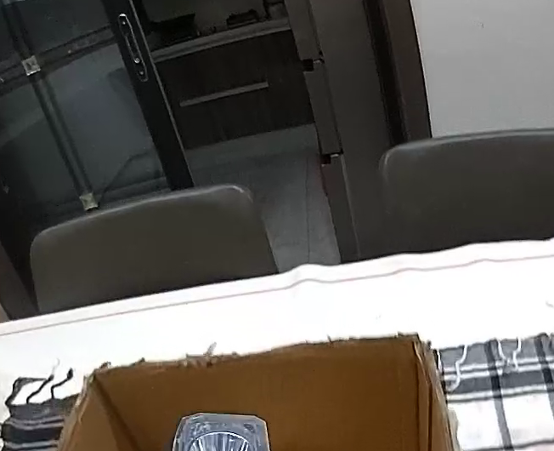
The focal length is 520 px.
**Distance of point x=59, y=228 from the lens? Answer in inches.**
28.9in

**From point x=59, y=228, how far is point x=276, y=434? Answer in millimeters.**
518mm

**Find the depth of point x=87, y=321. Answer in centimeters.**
69.0cm

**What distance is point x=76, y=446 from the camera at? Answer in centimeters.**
29.8cm

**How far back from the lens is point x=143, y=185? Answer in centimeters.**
166.9cm

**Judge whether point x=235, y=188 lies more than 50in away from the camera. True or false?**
False

